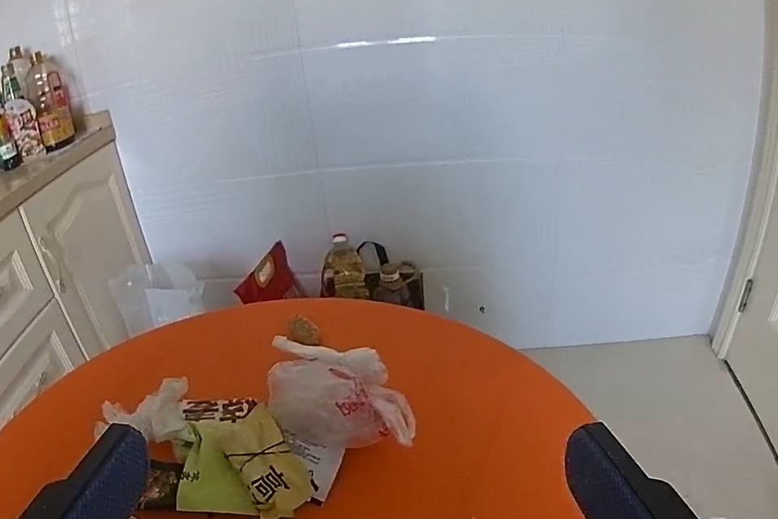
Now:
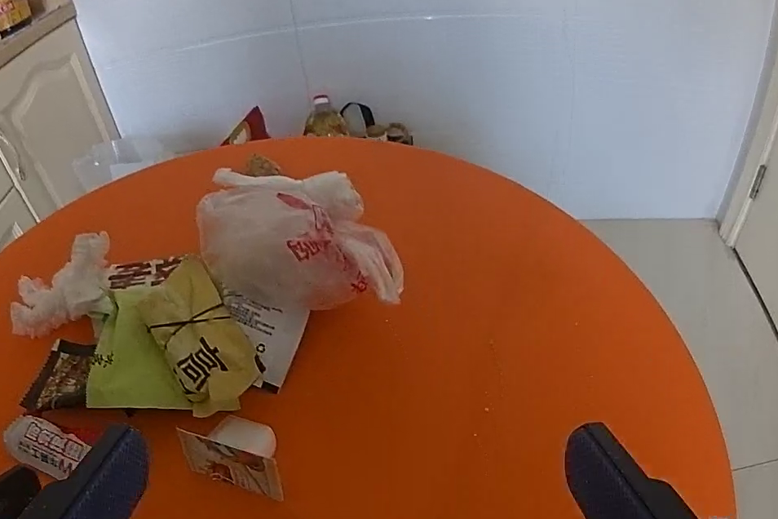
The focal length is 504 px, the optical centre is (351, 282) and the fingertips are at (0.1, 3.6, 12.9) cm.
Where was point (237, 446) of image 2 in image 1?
out of view
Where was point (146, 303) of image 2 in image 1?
[226, 438]
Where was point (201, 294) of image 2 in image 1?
[268, 433]
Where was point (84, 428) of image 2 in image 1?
out of view
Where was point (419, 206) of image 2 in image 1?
[428, 366]
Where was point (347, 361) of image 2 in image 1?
[373, 484]
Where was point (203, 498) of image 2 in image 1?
out of view
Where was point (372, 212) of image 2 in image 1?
[393, 378]
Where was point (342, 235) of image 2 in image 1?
[373, 396]
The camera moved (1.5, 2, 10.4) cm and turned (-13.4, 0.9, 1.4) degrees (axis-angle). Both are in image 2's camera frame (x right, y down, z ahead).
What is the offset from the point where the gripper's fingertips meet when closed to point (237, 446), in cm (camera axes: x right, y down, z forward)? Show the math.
Match in image 1: out of view, so can't triangulate
Depth by eye ≈ 21.1 cm
Right of the camera ≈ -5.0 cm
Down from the camera ≈ 7.3 cm
Offset = (right, down, depth) − fingertips = (-5.0, 7.3, 21.1) − (0.1, 3.6, 12.9) = (-5.1, 3.7, 8.2) cm
Between the fingers? no
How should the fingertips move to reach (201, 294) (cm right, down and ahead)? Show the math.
Match in image 1: (268, 433)
Lens distortion: small
Without the rotation = (268, 433) rotated by (13.4, -0.9, -1.4) degrees = (266, 313)
Parallax in x = 266 − 201 = 65 px
Pixels from centre = 266 − 351 = -85 px
Depth = (focal length × move right − pixels from centre × move ahead) / parallax = (504 × 1.5 − (-85) × 10.4) / 65 = (756 − (-884)) / 65 = 1640 / 65 = 25.2 cm
Right of the camera ≈ -7.8 cm
Down from the camera ≈ 0.7 cm
Offset = (right, down, depth) − fingertips = (-7.8, 0.7, 25.2) − (0.1, 3.6, 12.9) = (-7.9, -2.9, 12.3) cm
Between the fingers? no
